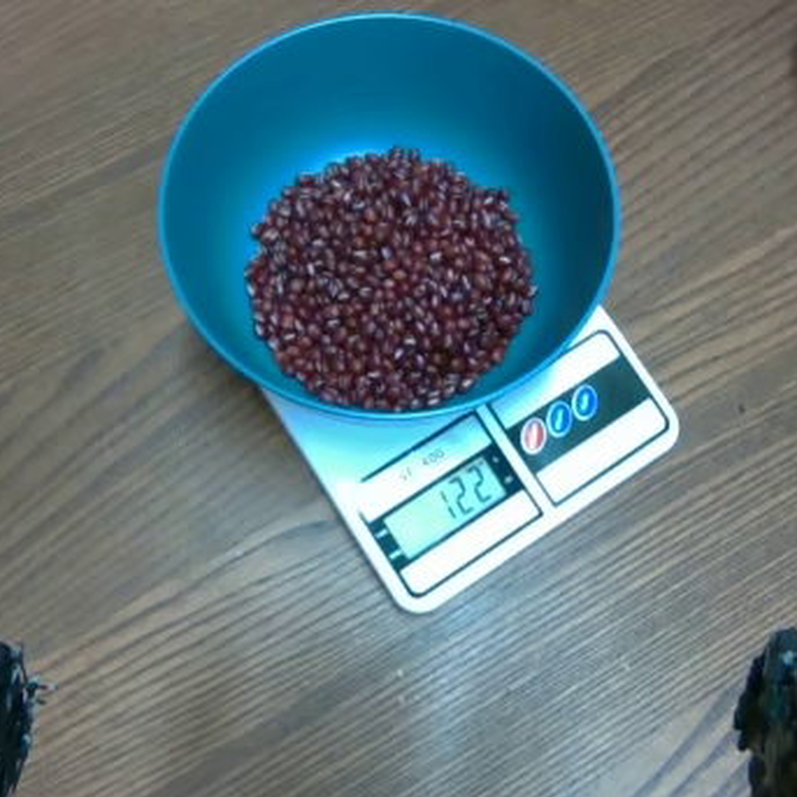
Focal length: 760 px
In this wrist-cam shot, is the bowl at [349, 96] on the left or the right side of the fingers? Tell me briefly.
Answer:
Measured against the claw, the bowl at [349, 96] lies left.
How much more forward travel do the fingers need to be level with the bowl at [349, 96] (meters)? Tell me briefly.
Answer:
The approach-axis offset between the TCP and the bowl at [349, 96] is 0.284 m.
